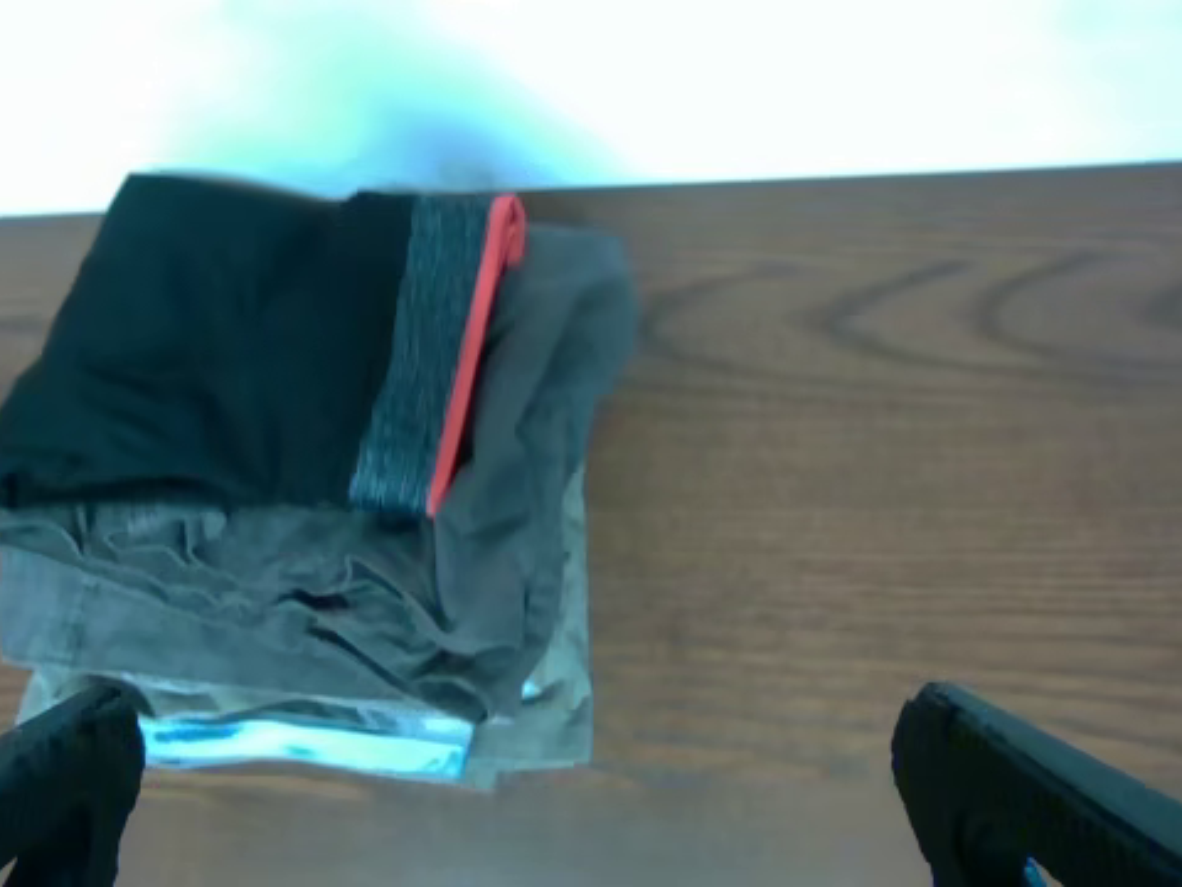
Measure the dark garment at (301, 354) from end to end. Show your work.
Real size ≈ 20.5 cm
Opposite edges: (47, 339), (477, 366)
Size in the image = √((477 − 47)² + (366 − 339)²) = 431 px
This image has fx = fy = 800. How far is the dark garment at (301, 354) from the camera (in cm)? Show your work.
Distance from the camera = focal length × real size ÷ size in the image = 800 × 20.5 ÷ 431 = 38.1 cm
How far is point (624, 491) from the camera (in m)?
0.443
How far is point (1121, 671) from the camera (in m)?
0.403
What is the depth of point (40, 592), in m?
0.354
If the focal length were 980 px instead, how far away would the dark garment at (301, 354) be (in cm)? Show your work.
Distance from the camera = focal length × real size ÷ size in the image = 980 × 20.5 ÷ 431 = 46.6 cm
